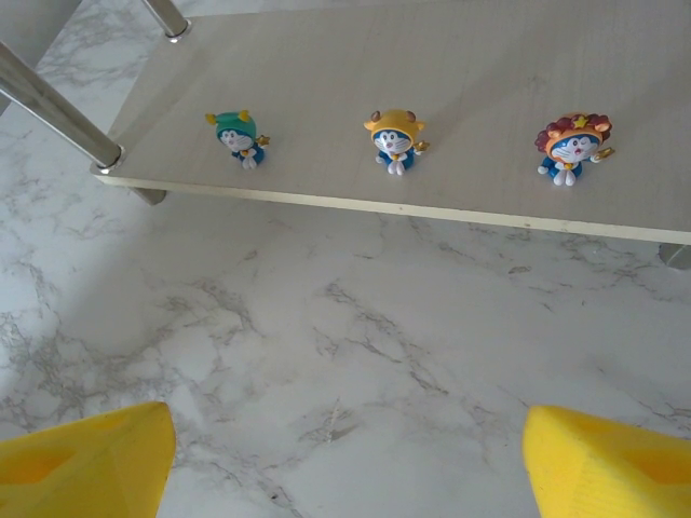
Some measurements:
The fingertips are 15.5 centimeters off the shelf.
